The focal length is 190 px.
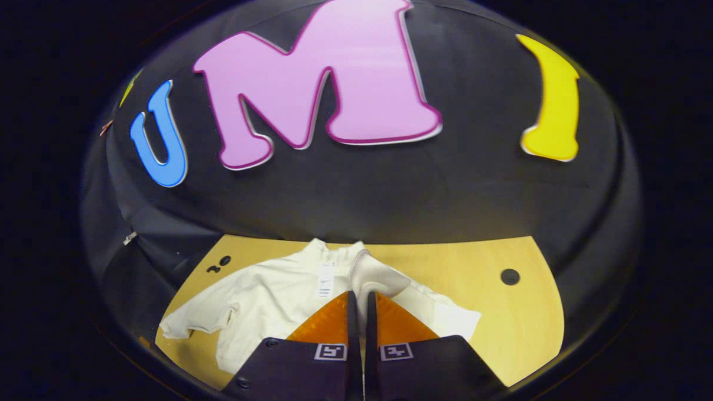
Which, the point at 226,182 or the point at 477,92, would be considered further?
the point at 226,182

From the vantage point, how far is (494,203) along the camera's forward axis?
1.080ft

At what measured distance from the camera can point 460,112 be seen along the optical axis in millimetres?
217

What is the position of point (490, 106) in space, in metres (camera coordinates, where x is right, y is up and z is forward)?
(0.199, 0.163, 0.196)

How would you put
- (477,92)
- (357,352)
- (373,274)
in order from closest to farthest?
1. (357,352)
2. (373,274)
3. (477,92)

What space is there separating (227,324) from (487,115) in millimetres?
754

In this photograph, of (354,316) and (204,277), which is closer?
(354,316)

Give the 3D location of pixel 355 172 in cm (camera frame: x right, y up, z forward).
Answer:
(-0.2, 5.5, 32.1)

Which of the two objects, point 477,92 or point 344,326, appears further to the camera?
point 477,92

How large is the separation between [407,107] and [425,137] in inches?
2.32

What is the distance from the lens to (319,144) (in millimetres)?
284

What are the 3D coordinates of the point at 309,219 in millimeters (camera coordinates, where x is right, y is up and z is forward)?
(-115, -54, 453)

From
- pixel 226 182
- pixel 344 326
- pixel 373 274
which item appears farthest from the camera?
pixel 226 182

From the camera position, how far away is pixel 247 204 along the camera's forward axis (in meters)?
0.428

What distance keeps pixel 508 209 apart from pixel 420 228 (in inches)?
8.90

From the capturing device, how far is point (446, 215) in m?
0.376

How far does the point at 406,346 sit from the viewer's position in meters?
0.057

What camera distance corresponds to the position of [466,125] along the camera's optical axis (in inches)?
9.04

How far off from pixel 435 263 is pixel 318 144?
1.323ft

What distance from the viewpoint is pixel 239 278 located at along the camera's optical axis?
45.8 centimetres

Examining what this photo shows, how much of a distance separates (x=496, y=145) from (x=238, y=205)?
23.37 inches

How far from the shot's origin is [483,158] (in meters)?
0.263

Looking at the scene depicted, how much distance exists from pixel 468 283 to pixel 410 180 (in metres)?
0.302
